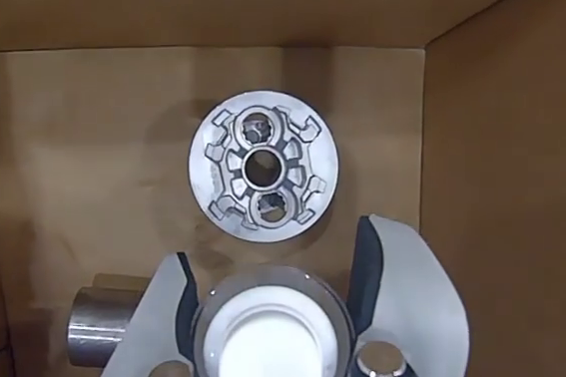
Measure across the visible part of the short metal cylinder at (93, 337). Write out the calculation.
Actual span: about 3.8 cm
Opposite edges: (84, 366), (111, 287)
Span in pixels = sqrt((111 - 84)^2 + (366 - 287)^2) = 83 px
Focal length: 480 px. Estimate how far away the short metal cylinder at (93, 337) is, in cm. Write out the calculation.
Distance from the camera = focal length * actual span / span in pixels = 480 * 3.8 / 83 = 22.0 cm
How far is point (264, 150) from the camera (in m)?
0.191
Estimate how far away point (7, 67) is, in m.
0.219
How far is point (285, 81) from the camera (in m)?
0.235
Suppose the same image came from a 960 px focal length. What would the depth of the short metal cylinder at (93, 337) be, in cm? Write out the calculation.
Distance from the camera = focal length * actual span / span in pixels = 960 * 3.8 / 83 = 44.0 cm
